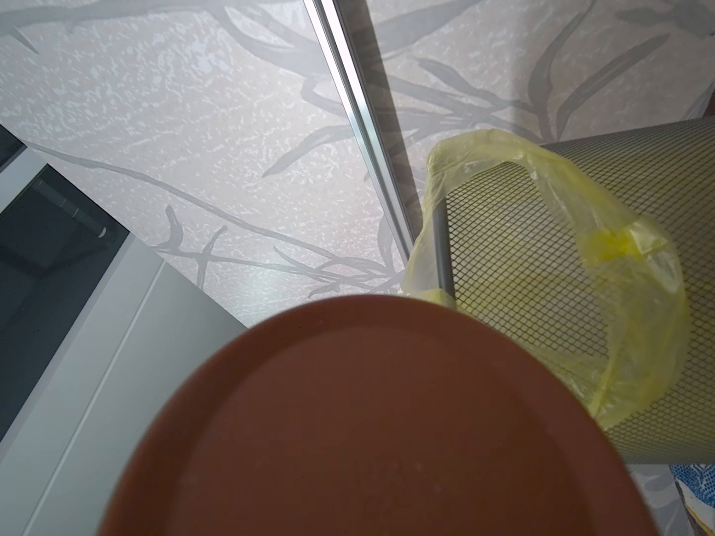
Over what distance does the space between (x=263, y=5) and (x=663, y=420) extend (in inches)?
19.24

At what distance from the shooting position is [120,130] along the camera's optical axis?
0.522 meters

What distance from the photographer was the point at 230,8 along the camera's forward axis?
1.248 ft

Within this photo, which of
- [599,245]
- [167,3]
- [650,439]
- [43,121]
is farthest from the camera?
[43,121]

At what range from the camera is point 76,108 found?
1.643 feet

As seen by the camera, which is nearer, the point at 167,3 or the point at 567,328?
the point at 567,328

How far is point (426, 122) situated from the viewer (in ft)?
1.501

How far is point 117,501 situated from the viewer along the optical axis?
68 mm

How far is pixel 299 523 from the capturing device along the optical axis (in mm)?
62

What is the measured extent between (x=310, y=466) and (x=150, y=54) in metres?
0.530

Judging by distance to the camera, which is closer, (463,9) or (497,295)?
(497,295)

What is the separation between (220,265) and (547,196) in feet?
2.387

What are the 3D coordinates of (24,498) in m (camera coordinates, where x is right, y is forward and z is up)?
(-1.166, 1.216, -0.756)

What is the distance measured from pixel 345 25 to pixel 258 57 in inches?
5.03

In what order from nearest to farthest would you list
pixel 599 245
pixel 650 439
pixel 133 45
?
pixel 599 245 < pixel 650 439 < pixel 133 45

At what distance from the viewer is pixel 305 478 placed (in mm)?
66

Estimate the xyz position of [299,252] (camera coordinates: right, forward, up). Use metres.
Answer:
(-0.121, 0.710, 0.031)

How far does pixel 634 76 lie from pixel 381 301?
1.590ft

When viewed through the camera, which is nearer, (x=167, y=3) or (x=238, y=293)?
(x=167, y=3)

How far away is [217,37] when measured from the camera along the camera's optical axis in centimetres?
40.7

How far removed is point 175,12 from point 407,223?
39.9 centimetres

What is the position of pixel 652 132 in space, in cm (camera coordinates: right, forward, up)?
(19.6, 21.3, 8.4)

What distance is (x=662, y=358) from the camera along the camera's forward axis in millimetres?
149
